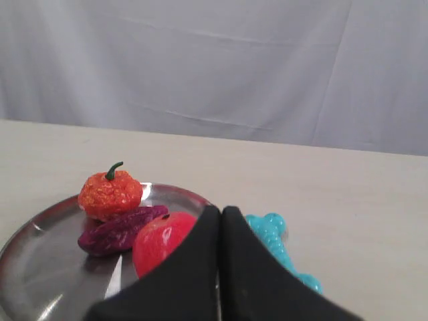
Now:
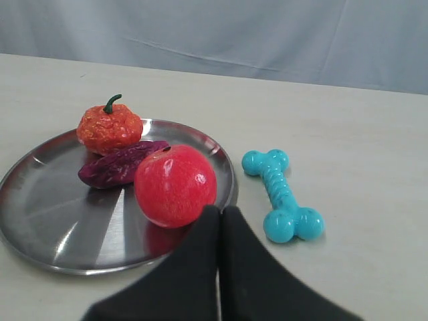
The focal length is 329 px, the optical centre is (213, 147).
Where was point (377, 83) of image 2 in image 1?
[369, 143]
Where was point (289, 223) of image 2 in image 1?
hidden
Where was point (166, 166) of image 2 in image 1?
[164, 235]
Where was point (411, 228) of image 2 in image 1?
[410, 294]
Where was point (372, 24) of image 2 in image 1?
[358, 89]
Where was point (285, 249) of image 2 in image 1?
hidden
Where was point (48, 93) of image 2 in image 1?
[52, 158]
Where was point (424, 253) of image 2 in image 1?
out of view
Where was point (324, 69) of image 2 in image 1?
[317, 130]
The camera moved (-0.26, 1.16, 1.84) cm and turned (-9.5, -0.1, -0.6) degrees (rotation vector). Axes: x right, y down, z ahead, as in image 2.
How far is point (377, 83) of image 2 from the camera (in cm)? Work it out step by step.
Match in image 1: (369, 143)
Lens distortion: small
Without the rotation = (369, 143) rotated by (9.5, 0.1, 0.6) degrees = (372, 89)
Parallax in y = 89 - 83 = 6 px, too small to triangulate
Estimated depth ≈ 90.5 cm
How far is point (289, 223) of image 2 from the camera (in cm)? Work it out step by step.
Match in image 1: hidden, so can't triangulate
Estimated depth ≈ 32.0 cm
